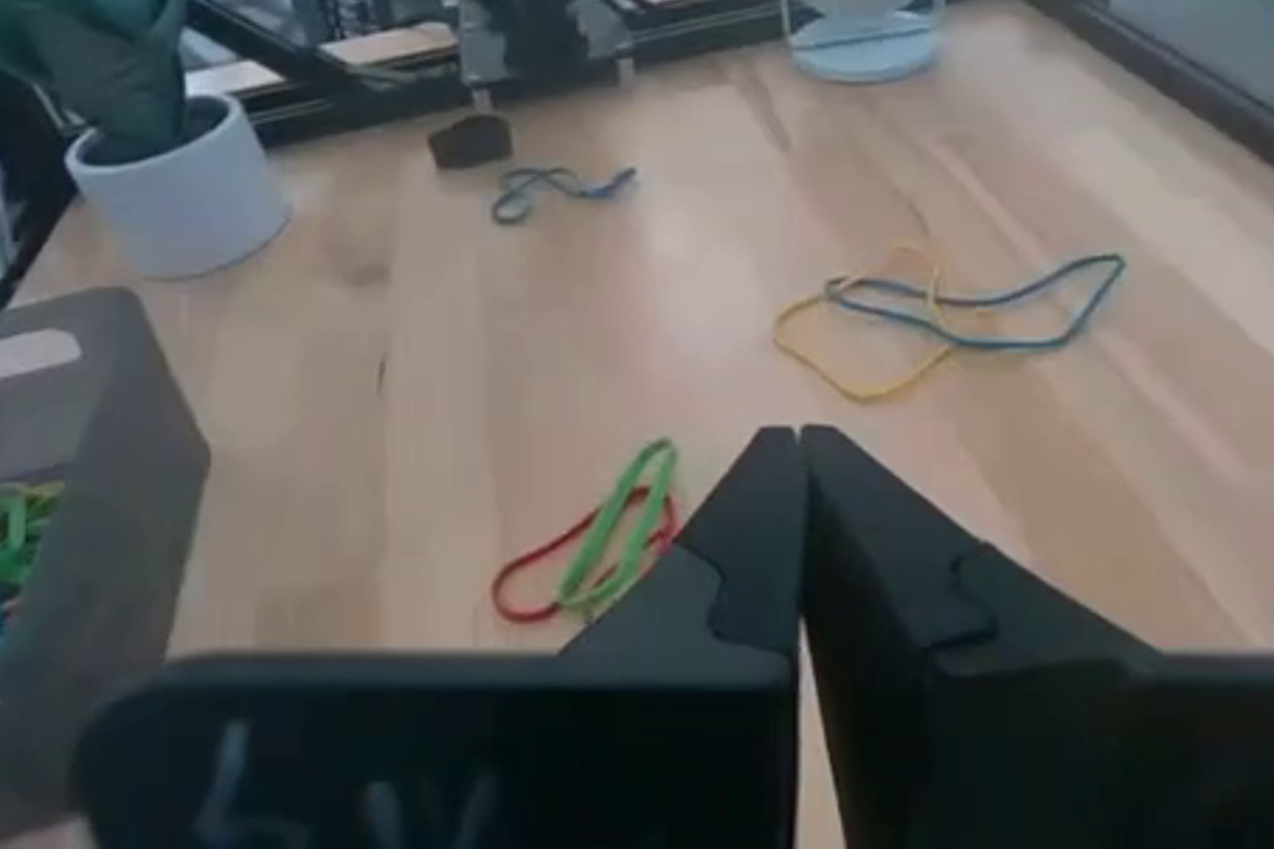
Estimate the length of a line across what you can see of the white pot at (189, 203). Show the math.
Physical span: about 9.1 cm
Edges: (108, 224), (259, 148)
Span in pixels = sqrt((259 - 108)^2 + (224 - 148)^2) = 169 px
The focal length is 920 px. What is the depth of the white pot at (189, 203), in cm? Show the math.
Depth = focal length * physical span / span in pixels = 920 * 9.1 / 169 = 49.5 cm
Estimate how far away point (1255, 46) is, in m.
2.560
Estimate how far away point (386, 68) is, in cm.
65.9
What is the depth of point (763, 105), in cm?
61.8
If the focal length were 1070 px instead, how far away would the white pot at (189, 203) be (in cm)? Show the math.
Depth = focal length * physical span / span in pixels = 1070 * 9.1 / 169 = 57.6 cm
